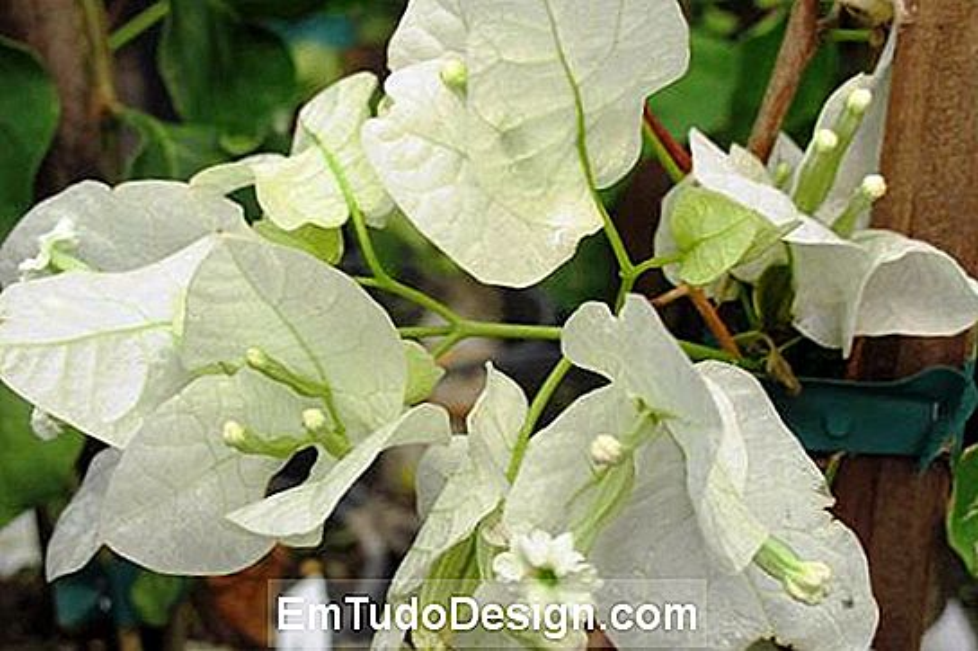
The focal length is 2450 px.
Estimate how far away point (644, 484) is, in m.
0.36
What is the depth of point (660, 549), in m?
0.36
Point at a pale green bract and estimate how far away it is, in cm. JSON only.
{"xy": [678, 410], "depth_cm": 34.1}
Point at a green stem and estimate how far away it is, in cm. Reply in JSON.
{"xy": [536, 416], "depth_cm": 36.6}
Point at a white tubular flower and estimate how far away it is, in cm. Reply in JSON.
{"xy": [547, 569], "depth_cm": 33.3}
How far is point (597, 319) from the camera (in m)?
0.35
